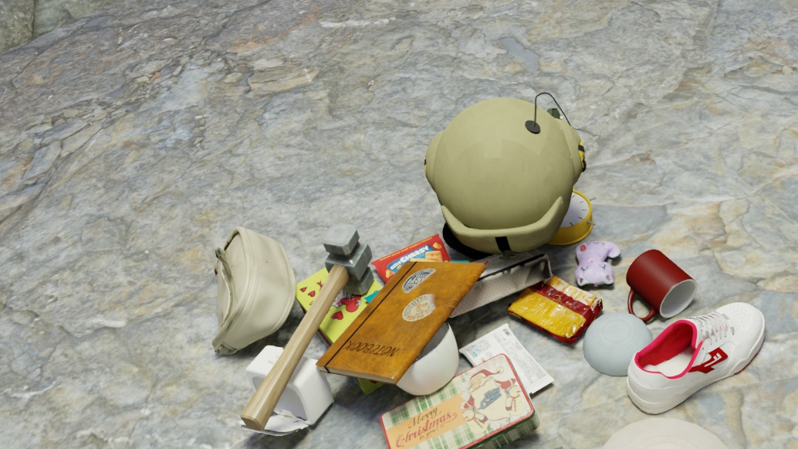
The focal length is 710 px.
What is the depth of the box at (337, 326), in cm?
112.7
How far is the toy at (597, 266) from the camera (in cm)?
116.7
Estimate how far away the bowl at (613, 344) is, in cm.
104.9
